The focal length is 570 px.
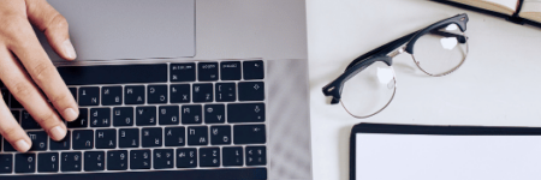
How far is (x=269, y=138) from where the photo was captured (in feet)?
2.30

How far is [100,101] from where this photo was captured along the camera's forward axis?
0.72 m

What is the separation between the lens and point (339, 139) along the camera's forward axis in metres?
0.72

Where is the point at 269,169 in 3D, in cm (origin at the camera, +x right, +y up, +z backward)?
(0, -10, -69)

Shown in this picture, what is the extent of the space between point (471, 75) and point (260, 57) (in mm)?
277

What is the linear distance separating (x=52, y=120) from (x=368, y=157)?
385 millimetres

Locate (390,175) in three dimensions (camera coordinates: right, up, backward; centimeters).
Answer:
(15, -11, -70)

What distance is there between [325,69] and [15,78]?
1.26 feet

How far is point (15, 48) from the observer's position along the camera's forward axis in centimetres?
72

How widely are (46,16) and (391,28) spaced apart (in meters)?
0.44

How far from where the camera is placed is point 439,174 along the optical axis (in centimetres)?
69

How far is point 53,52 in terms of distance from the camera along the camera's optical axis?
737 millimetres

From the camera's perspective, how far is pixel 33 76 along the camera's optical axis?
28.0 inches

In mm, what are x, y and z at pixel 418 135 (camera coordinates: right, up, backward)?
(187, -56, -706)

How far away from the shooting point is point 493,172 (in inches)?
27.2

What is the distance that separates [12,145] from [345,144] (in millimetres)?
407

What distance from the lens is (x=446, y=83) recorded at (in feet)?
2.39

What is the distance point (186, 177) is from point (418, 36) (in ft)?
1.09
